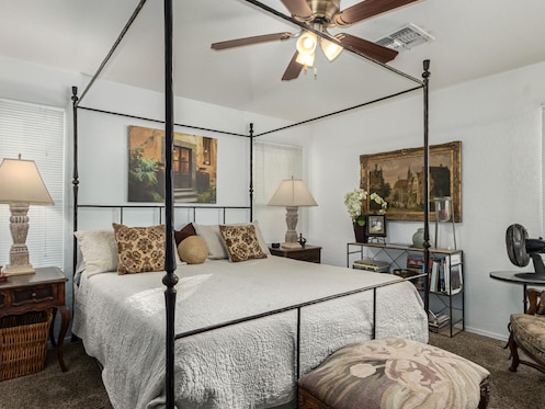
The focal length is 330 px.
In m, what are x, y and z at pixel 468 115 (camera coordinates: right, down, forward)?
(1.96, -0.90, 3.53)

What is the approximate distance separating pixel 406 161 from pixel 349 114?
3.37 feet

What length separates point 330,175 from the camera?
476 cm

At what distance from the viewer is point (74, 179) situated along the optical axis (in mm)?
2809

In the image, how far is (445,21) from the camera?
2279 mm

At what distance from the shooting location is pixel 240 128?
164 inches

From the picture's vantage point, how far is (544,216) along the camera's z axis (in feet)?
10.1

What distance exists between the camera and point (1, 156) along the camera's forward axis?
2548 mm

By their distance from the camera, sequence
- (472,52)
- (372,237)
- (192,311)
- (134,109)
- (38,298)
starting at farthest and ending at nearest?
(372,237), (134,109), (472,52), (38,298), (192,311)

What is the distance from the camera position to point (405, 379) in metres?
1.40

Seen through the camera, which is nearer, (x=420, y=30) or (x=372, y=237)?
(x=420, y=30)

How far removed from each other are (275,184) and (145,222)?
1.85 meters

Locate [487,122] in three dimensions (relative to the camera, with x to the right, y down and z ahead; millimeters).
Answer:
(2060, -795, 3397)

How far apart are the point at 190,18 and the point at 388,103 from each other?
278 cm

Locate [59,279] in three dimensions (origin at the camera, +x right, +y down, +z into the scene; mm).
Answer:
(-1544, 541, 2307)

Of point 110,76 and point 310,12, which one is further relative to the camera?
point 110,76

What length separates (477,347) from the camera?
3.06 metres

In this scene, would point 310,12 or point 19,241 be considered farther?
point 19,241

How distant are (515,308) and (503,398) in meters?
1.25

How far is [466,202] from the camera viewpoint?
3540 millimetres

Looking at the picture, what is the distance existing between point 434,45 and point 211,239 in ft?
8.14

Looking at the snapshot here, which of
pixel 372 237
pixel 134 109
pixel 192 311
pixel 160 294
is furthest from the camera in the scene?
pixel 372 237

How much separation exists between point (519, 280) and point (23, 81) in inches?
170
